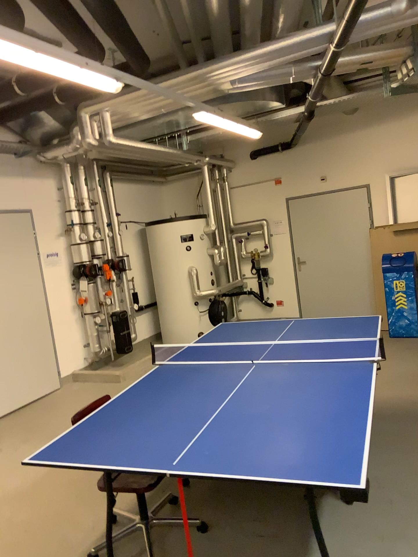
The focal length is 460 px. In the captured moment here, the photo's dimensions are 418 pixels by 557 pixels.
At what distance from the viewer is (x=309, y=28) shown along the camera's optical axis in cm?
379

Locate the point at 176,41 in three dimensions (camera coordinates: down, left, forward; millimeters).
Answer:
(-2282, 313, 4566)

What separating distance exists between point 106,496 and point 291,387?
1.14 m

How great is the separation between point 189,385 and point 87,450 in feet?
2.77

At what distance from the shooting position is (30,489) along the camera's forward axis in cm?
333

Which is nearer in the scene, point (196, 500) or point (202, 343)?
point (196, 500)

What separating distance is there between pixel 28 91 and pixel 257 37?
2.02 metres

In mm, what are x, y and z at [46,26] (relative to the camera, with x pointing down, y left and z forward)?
(-1986, 1308, 3729)

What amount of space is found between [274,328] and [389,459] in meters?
1.30

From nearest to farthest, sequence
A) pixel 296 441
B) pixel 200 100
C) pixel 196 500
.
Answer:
pixel 296 441 < pixel 196 500 < pixel 200 100

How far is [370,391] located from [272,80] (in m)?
3.10

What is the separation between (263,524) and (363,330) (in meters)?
1.65

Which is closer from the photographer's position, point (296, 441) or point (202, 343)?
point (296, 441)

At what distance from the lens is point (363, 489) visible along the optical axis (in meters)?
1.66

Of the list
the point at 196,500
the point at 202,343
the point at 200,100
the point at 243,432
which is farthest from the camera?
the point at 200,100

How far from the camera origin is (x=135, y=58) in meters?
4.52

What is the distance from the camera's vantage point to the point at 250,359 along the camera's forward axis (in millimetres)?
3096

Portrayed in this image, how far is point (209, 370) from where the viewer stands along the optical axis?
3039mm

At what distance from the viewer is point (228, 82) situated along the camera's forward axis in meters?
4.09

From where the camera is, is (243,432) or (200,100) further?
(200,100)

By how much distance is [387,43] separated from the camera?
12.8 ft

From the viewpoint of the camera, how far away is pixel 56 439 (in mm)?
2320

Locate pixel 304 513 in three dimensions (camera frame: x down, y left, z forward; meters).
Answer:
(1.38, -0.55, 2.64)
